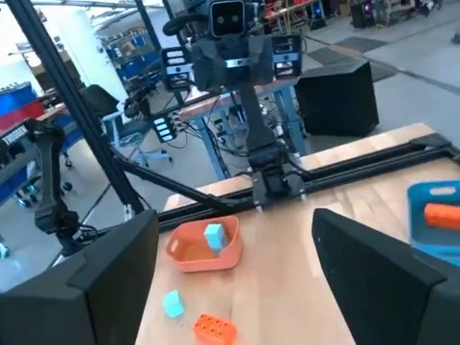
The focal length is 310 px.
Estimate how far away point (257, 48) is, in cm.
39.9
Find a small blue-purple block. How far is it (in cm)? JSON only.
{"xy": [216, 238], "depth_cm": 61.9}
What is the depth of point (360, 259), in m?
0.079
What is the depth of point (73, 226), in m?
0.850
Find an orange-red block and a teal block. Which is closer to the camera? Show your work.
Orange-red block: at (452, 217), depth ~ 47.9 cm
Teal block: at (171, 302), depth ~ 54.6 cm
Depths: 47.9 < 54.6
Answer: orange-red block
